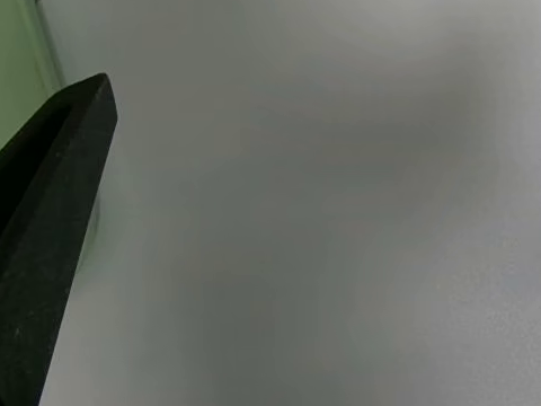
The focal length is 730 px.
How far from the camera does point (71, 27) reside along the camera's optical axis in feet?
0.828

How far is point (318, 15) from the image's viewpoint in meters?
0.229

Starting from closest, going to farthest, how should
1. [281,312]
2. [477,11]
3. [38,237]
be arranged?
[38,237] → [477,11] → [281,312]

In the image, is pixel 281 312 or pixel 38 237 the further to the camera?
pixel 281 312

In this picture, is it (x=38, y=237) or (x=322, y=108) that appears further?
(x=322, y=108)

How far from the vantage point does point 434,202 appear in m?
0.228

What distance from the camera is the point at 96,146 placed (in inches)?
4.54

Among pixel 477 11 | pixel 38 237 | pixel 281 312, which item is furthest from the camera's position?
pixel 281 312

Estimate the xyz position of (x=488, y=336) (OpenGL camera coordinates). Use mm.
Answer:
(69, -42, -230)

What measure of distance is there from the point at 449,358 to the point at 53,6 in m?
0.177

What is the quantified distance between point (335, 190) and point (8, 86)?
120 mm

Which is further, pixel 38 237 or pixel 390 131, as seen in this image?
pixel 390 131

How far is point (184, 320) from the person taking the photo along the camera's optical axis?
0.256m

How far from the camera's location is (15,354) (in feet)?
0.282

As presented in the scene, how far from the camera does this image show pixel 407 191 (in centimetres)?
23.0

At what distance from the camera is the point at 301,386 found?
0.816ft

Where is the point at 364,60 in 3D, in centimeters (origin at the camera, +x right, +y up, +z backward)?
(3.0, 4.5, -22.8)

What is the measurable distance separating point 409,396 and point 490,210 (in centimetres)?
6.6

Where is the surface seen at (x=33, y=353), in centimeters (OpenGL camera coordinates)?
(-2.8, -1.8, -9.1)

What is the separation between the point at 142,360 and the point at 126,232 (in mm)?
45

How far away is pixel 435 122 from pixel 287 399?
10.4 centimetres

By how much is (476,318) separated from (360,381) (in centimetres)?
4.3

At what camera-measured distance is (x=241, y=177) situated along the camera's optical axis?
24.4 centimetres
